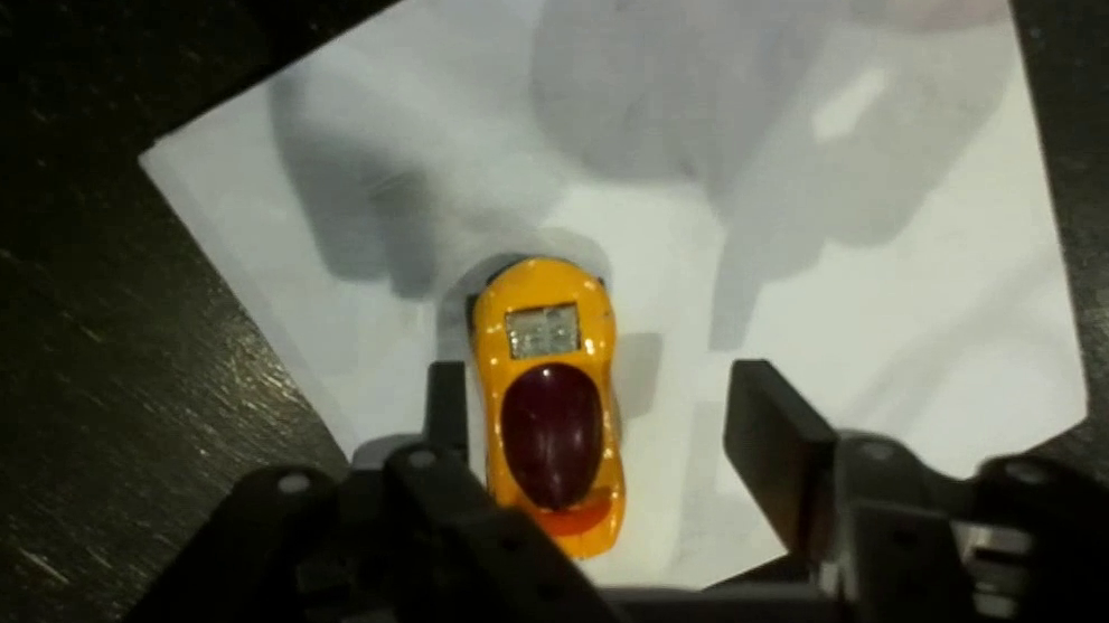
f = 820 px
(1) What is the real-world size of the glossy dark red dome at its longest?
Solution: around 3.2 cm
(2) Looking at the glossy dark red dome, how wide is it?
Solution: around 2.1 cm
